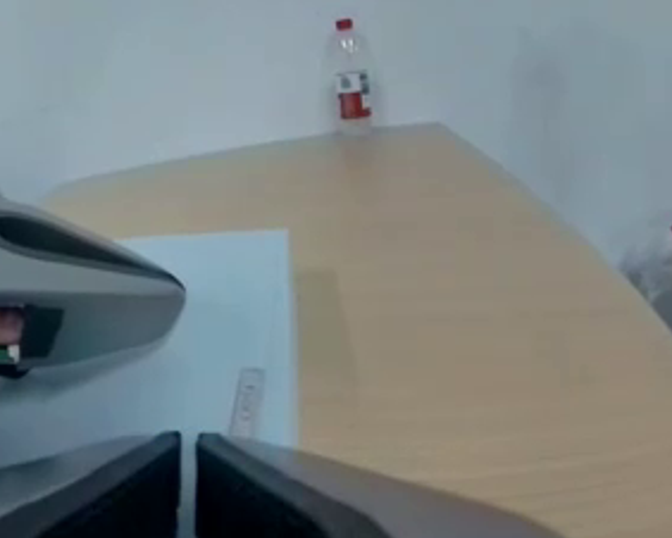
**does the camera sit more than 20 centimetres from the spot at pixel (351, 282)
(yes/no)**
yes

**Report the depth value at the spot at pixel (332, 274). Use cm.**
33.8

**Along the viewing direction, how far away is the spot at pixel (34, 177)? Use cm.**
76.8

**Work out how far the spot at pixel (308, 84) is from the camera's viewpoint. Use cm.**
73.1

